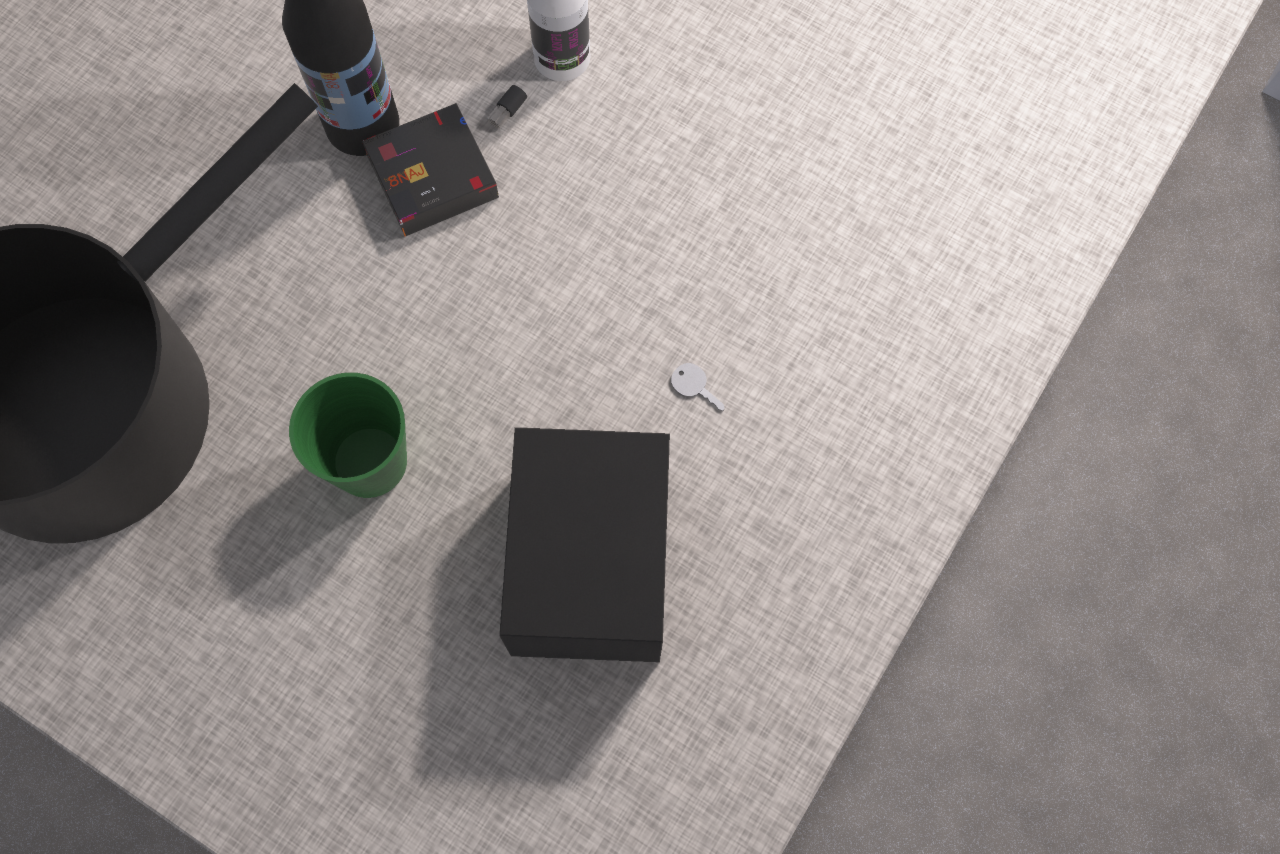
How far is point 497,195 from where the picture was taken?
40.56 inches

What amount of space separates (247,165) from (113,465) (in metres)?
0.22

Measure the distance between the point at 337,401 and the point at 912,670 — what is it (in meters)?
0.99

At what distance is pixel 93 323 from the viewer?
3.260 ft

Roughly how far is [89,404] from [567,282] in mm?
367

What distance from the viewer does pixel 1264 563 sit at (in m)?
1.72

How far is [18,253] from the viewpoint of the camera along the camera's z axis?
3.038 ft

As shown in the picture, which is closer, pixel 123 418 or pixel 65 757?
pixel 123 418

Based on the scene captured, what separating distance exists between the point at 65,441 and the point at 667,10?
1.919 ft

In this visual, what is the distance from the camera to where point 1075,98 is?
3.505ft

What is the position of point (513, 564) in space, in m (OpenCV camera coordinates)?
(-0.082, 0.089, 0.852)

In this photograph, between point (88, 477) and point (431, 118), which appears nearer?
point (88, 477)

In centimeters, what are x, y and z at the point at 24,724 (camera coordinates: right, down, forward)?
(-77.1, 37.3, 164.3)

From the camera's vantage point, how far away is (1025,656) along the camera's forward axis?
168.1 cm

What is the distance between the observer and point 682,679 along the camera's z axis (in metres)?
0.92

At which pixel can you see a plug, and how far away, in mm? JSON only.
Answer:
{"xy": [507, 106], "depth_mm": 1046}

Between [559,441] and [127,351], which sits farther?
[127,351]

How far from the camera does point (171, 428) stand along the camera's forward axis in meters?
0.91
